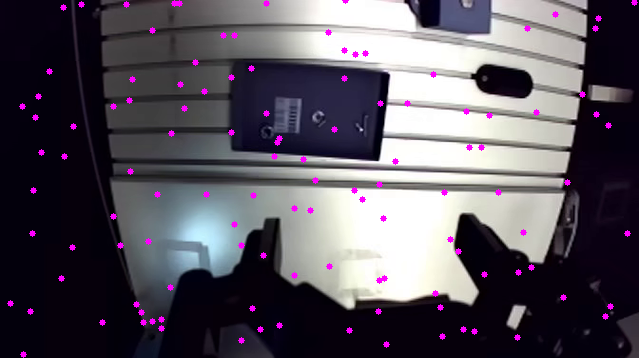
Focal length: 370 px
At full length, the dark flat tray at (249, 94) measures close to 0.214 meters.
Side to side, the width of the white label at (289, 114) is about 0.038 meters.
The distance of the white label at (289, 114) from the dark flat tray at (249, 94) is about 0.063 meters.
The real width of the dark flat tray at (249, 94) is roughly 0.128 meters.
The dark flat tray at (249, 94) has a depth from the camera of 0.500 meters.
